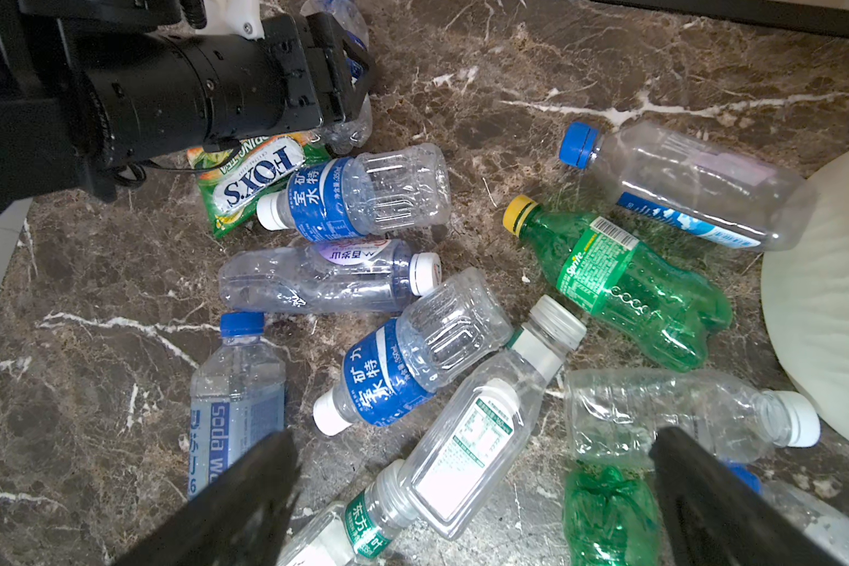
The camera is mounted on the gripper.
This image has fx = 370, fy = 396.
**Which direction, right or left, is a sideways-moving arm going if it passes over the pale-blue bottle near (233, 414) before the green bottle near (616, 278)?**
Right

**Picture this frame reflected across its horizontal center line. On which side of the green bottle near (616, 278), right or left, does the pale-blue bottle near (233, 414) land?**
Left

